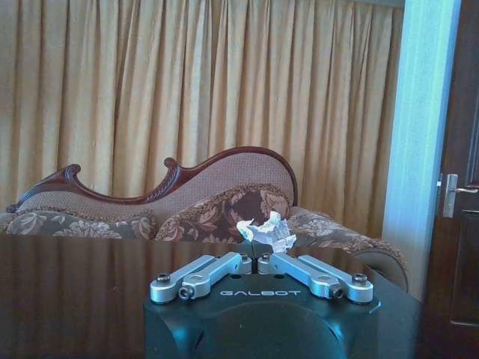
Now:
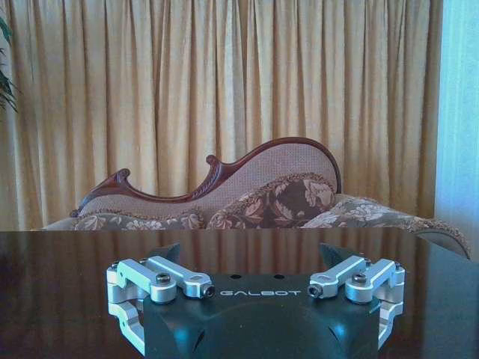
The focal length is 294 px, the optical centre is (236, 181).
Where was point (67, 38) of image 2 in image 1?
[22, 17]
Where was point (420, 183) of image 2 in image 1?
[372, 201]
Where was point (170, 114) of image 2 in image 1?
[131, 111]
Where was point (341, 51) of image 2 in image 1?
[308, 67]
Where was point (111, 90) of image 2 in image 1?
[68, 79]
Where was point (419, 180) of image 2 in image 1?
[371, 198]
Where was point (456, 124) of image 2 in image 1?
[407, 148]
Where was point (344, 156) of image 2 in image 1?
[303, 170]
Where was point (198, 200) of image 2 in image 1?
[152, 203]
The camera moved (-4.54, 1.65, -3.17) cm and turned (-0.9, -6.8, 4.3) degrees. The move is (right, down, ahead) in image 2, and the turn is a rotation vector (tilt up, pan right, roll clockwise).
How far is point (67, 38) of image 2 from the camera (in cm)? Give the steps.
In image 1: (22, 17)
Lens distortion: small
Corrected for the turn = (22, 17) rotated by (0.9, 6.8, -4.3) degrees = (59, 38)
Disparity in x = 59 − 67 = -8 px, too small to triangulate
Estimated depth ≈ 227.4 cm
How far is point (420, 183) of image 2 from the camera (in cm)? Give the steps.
In image 1: (372, 201)
Lens distortion: small
Corrected for the turn = (372, 201) rotated by (0.9, 6.8, -4.3) degrees = (418, 185)
Disparity in x = 418 − 420 = -2 px, too small to triangulate
Estimated depth ≈ 243.6 cm
